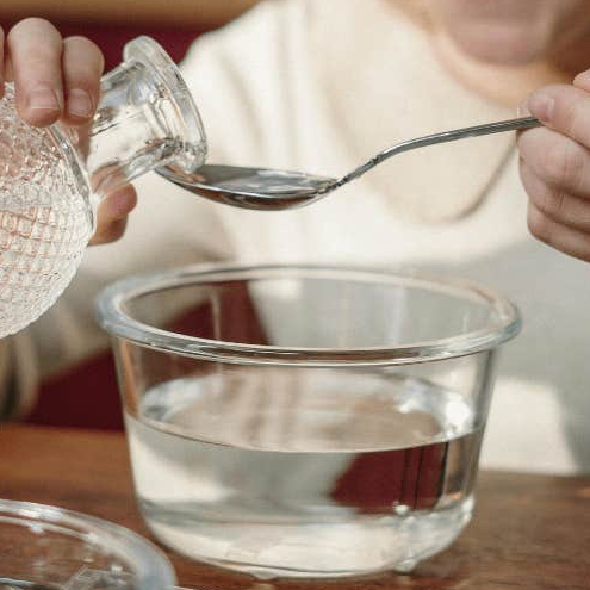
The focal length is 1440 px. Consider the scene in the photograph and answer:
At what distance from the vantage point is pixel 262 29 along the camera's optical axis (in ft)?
4.09

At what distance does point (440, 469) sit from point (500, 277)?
0.50 m

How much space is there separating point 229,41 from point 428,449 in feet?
2.26

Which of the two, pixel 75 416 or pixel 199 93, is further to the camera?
pixel 75 416

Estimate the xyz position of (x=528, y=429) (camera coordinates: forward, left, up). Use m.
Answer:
(1.07, -0.17, -0.10)

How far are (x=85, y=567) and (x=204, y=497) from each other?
117 mm

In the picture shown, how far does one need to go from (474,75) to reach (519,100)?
5 cm

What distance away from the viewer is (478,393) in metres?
0.68

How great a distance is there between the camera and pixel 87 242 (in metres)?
0.67

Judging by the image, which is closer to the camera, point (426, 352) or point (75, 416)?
point (426, 352)

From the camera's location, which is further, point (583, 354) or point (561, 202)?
point (583, 354)

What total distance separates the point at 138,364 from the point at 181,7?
4.73 ft

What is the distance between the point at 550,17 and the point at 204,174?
378mm

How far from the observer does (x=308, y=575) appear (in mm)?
647

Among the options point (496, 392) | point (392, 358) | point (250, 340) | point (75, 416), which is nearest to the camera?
point (392, 358)

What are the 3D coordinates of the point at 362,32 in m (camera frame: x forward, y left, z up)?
(1.23, -0.06, 0.22)

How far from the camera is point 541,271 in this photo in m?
1.12

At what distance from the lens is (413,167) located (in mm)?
1146

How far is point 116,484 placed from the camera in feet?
2.57

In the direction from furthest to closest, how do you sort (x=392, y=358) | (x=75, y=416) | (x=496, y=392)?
(x=75, y=416) → (x=496, y=392) → (x=392, y=358)

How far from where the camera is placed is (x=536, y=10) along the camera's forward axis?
3.40 ft

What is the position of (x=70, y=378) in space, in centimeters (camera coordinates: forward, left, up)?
(193, 30, -11)

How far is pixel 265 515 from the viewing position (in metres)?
0.64
